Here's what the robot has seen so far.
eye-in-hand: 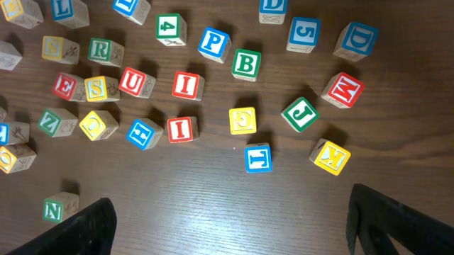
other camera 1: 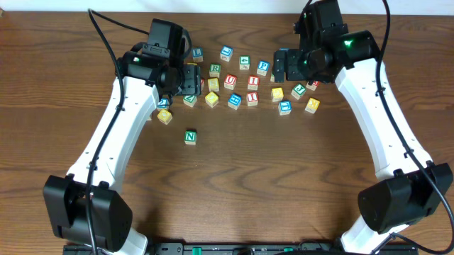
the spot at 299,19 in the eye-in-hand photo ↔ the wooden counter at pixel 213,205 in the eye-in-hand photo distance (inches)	10
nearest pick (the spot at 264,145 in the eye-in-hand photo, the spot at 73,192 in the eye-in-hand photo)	spot at 264,145 in the eye-in-hand photo
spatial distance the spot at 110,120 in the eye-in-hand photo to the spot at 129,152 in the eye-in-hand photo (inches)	2
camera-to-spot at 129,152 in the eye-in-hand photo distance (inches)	13
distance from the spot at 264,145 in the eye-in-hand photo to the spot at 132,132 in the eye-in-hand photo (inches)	7
